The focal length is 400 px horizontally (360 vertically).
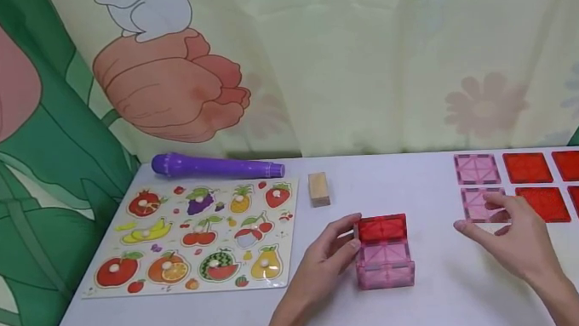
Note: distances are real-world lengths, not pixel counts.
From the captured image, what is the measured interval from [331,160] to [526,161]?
14.49 inches

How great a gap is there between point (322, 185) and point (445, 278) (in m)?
0.262

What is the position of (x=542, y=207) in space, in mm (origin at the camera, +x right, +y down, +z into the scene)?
(415, 82, 589)

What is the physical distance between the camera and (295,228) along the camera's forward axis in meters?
0.670

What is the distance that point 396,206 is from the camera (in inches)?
25.86

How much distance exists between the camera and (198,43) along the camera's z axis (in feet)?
2.107

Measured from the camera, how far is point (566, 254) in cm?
54.2

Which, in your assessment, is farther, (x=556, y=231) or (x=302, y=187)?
(x=302, y=187)

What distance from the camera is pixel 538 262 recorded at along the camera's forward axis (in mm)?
399

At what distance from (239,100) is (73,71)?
0.825 ft

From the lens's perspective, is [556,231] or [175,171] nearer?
[556,231]

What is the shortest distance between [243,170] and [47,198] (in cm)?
28.3

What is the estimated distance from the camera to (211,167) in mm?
775

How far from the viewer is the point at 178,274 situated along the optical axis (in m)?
0.651

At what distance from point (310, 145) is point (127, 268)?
36.1 cm

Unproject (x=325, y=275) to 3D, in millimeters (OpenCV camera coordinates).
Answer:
(45, 156, 504)

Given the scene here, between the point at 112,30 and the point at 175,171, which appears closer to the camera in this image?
the point at 112,30

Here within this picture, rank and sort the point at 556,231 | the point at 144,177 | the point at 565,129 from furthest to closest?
the point at 144,177, the point at 565,129, the point at 556,231

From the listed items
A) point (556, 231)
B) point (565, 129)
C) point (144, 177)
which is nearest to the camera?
point (556, 231)

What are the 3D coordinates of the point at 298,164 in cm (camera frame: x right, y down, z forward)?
(1.9, 0.3, 76.3)

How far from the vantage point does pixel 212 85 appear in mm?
706

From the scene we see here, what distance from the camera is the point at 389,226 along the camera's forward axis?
1.915ft

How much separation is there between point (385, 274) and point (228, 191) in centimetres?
33.6
